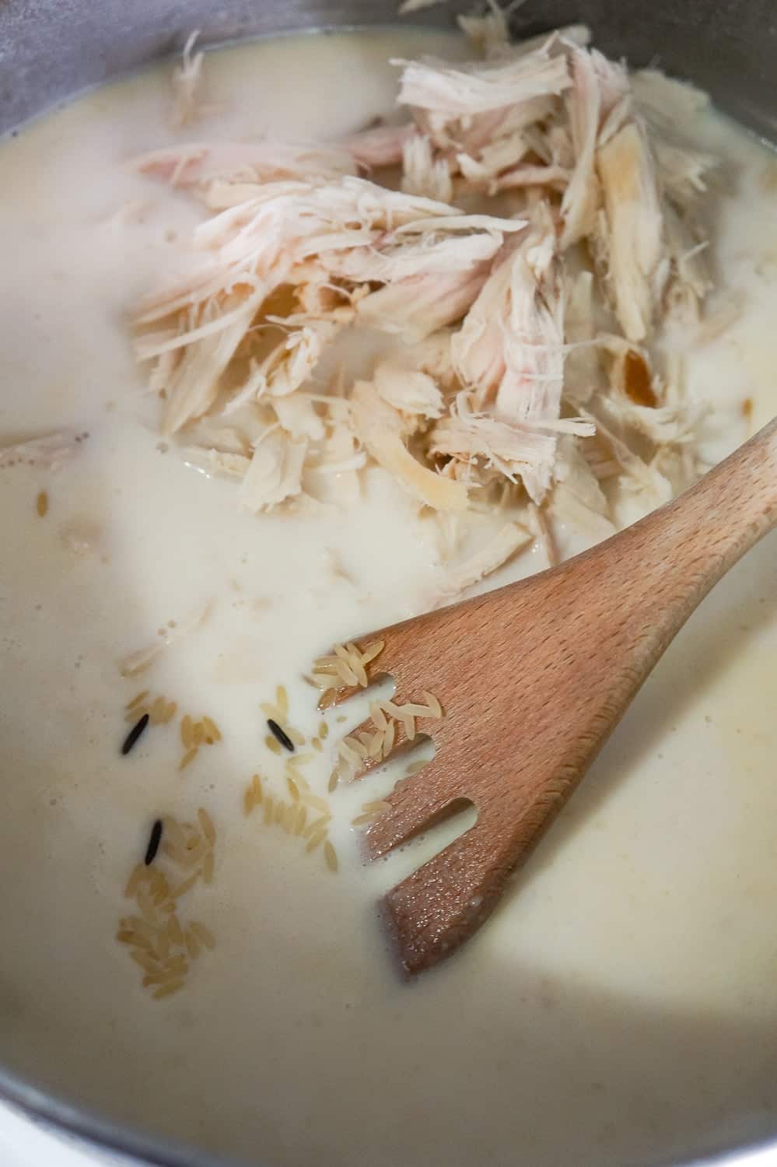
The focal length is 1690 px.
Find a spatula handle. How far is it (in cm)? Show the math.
Location: (572, 685)
Endpoints: (390, 928), (772, 424)
Span in the image = √((772 - 390)² + (928 - 424)²) = 632 px
Physical span ≈ 12.5 cm
Distance from the camera = focal length × physical span / span in the image = 1690 × 12.5 / 632 = 33.4 cm
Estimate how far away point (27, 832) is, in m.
0.339
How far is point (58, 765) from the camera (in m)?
0.345
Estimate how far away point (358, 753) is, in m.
0.342
